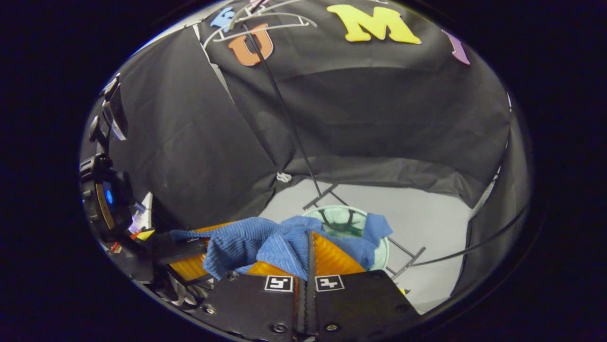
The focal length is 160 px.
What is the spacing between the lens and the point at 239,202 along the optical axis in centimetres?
124.5

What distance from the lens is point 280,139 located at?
1047mm

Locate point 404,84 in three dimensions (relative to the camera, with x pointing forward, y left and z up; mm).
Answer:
(453, -453, 463)

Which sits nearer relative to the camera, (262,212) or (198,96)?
(198,96)

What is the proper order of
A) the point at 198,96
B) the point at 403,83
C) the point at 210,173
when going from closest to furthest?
1. the point at 403,83
2. the point at 198,96
3. the point at 210,173

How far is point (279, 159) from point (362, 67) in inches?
36.05

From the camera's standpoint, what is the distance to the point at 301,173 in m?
1.159

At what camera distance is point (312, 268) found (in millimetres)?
77

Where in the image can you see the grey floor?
(436, 213)

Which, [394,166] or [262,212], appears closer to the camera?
[394,166]

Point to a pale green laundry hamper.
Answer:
(384, 251)

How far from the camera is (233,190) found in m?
1.170

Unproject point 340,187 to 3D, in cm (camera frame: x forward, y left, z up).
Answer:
(108.4, -26.1, -10.5)

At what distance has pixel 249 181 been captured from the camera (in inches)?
45.91

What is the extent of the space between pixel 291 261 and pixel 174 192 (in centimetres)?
115.8

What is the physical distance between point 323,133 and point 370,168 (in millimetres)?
415

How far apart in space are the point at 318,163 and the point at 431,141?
0.801 metres

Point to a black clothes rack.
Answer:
(289, 118)

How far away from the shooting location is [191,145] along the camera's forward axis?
2.735ft

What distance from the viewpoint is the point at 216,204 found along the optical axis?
1.087 meters
